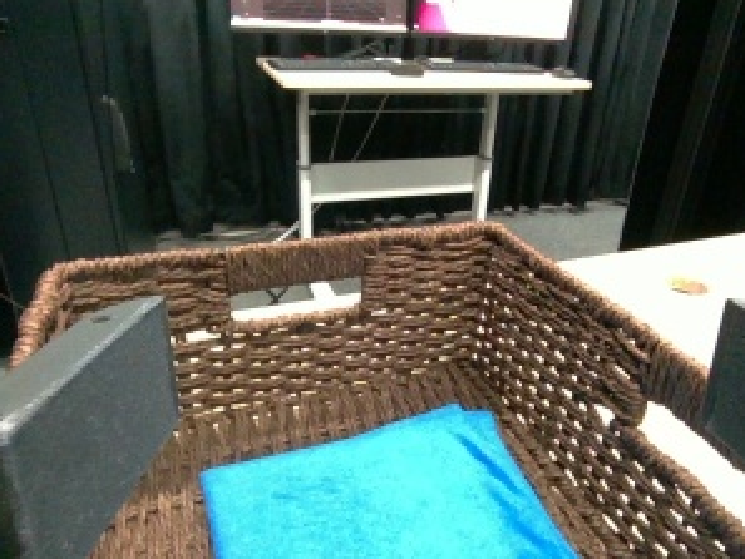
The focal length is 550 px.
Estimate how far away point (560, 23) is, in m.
2.064
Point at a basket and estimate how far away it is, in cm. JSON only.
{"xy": [477, 329], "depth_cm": 38.6}
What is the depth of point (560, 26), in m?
2.070
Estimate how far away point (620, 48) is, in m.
2.525
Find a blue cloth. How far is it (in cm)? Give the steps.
Location: (405, 500)
Edge pixels: (207, 498), (530, 490)
Span in pixels = √((530 − 207)² + (498 − 490)²) = 323 px
Physical span ≈ 16.2 cm
Depth = focal length × physical span ÷ span in pixels = 550 × 16.2 ÷ 323 = 27.6 cm
